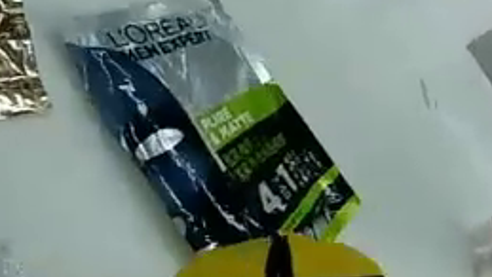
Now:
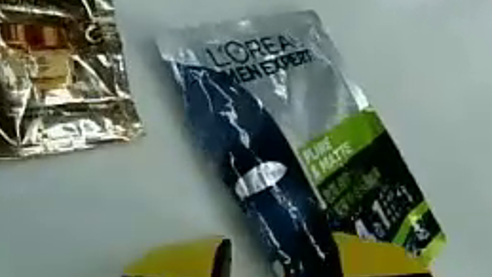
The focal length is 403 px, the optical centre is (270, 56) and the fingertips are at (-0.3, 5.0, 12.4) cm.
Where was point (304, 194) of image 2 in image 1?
[203, 158]
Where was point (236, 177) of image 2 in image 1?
[136, 142]
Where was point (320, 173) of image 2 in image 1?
[219, 139]
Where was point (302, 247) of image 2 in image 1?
[203, 205]
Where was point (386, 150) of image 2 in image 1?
[290, 119]
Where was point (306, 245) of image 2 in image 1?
[206, 203]
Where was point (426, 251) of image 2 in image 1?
[340, 214]
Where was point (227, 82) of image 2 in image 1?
[125, 60]
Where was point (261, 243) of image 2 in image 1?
[163, 202]
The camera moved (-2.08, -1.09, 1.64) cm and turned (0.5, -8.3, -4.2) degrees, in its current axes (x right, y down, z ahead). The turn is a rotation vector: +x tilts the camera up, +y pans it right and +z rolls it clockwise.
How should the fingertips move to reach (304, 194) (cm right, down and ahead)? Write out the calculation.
Same point in image 1: (203, 158)
Lens distortion: too large to triangulate
Estimated depth ≈ 15.2 cm
Right of the camera ≈ 1.3 cm
Down from the camera ≈ 5.5 cm
Offset = (right, down, depth) − fingertips = (1.3, 5.5, 15.2) − (-0.3, 5.0, 12.4) = (1.6, 0.5, 2.8) cm
Would closing now pinch that exact spot? no
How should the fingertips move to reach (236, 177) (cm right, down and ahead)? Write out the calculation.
Same point in image 1: (136, 142)
Lens distortion: too large to triangulate
Estimated depth ≈ 13.8 cm
Right of the camera ≈ -1.2 cm
Down from the camera ≈ 4.3 cm
Offset = (right, down, depth) − fingertips = (-1.2, 4.3, 13.8) − (-0.3, 5.0, 12.4) = (-0.9, -0.7, 1.4) cm
Would closing now pinch that exact spot? maybe
